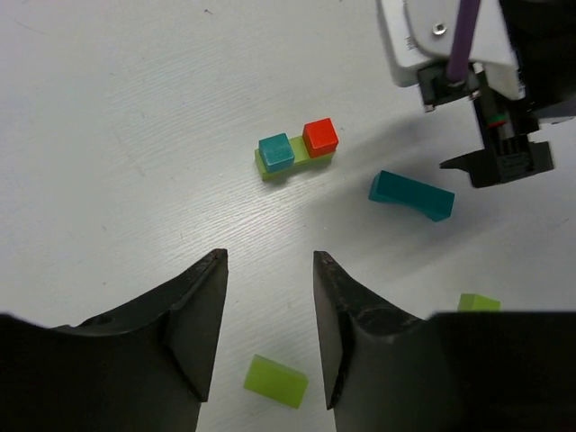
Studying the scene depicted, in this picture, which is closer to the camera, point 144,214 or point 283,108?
point 144,214

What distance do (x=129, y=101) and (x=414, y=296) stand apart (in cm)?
34.7

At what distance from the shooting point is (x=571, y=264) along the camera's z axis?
1.170 ft

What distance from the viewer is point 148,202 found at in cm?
34.3

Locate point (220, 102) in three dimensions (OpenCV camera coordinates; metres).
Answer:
(-0.064, -0.122, 0.368)

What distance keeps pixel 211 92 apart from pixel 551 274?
394 mm

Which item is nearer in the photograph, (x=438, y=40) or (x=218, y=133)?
(x=438, y=40)

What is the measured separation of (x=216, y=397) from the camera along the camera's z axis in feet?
1.024

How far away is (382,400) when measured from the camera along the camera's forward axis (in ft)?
0.184

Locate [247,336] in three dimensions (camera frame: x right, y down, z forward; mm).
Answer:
(-31, 107, 324)

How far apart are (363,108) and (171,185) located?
0.706 ft

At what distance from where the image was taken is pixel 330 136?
316 millimetres

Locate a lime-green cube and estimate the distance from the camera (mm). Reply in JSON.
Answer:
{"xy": [477, 302], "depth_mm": 321}

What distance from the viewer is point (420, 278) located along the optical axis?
0.344 meters

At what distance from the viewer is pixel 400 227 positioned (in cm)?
35.3

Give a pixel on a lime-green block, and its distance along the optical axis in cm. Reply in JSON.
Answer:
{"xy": [277, 381], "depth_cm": 30.0}

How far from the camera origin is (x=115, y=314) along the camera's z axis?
81 mm

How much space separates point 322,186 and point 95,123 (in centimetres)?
23.8

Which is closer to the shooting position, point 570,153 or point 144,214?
point 144,214

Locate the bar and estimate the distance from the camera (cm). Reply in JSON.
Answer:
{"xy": [294, 164], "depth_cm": 33.7}
